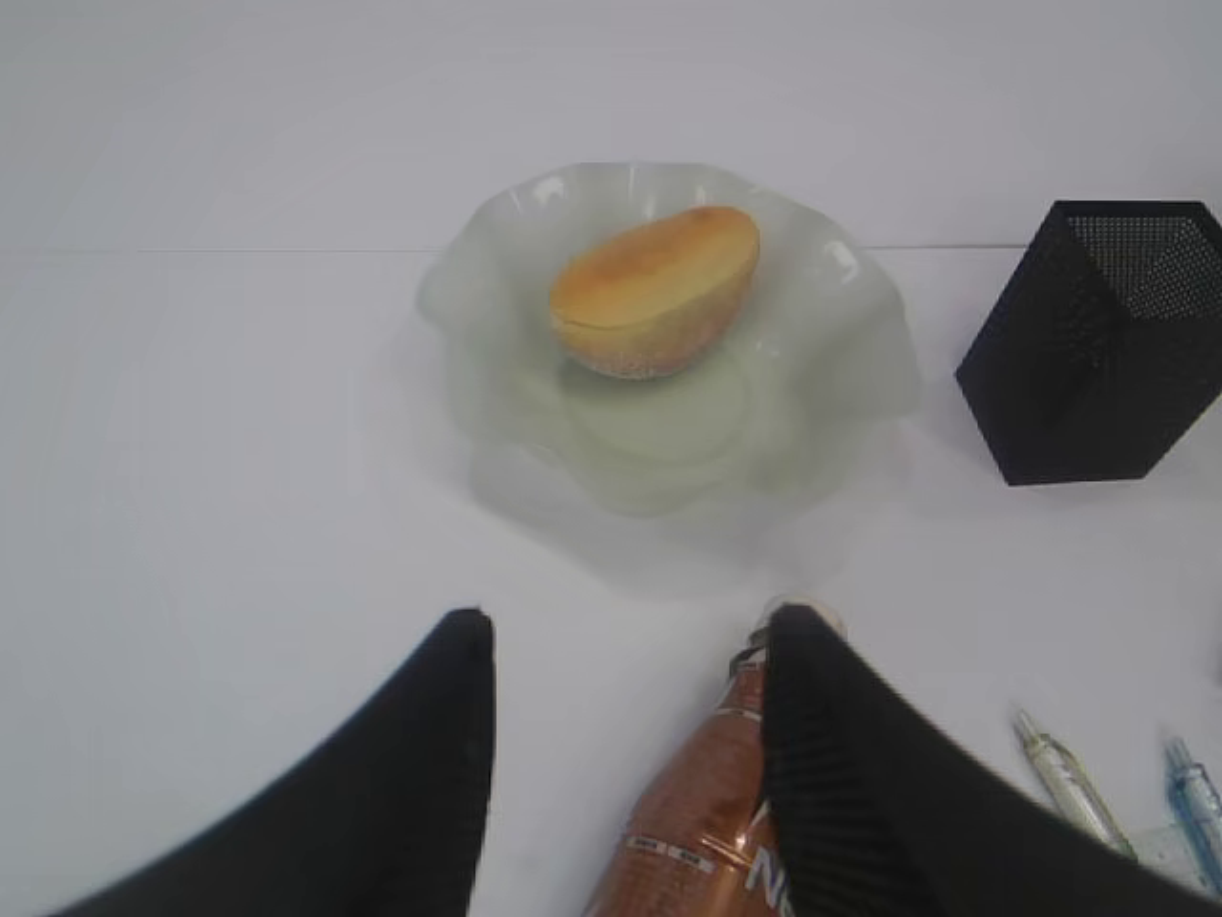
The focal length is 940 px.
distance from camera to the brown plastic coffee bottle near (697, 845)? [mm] It's about 267 millimetres away.
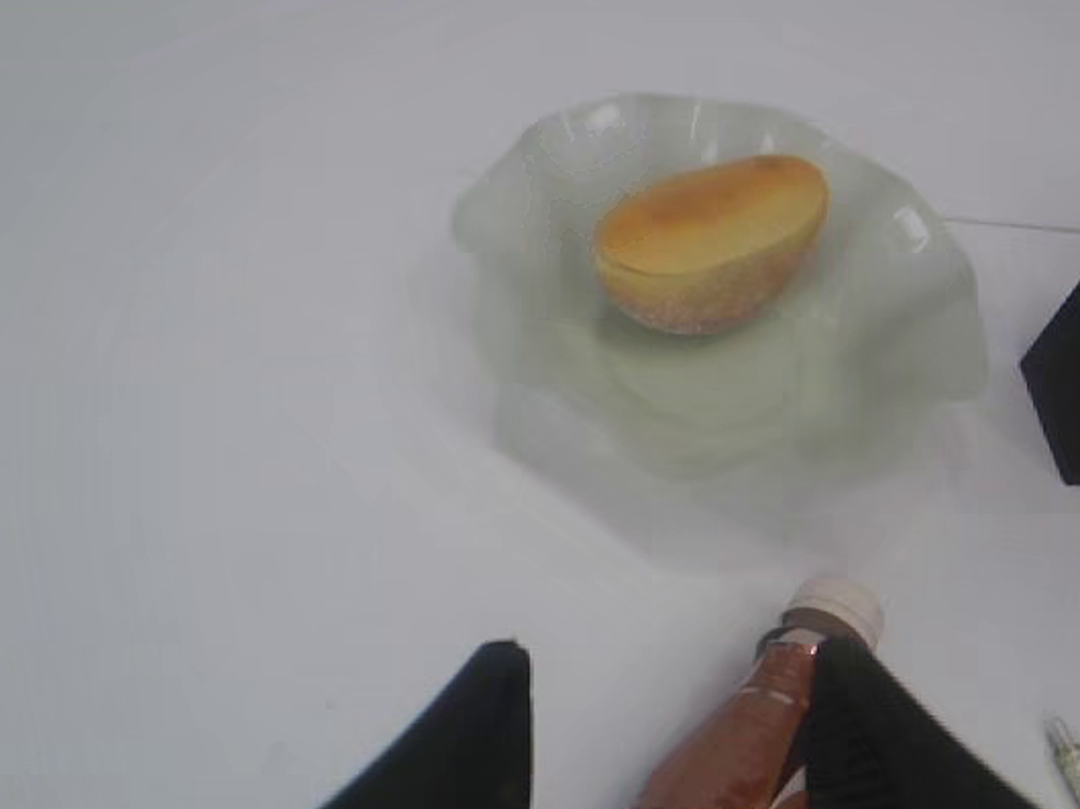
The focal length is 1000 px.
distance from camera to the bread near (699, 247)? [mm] It's about 397 millimetres away.
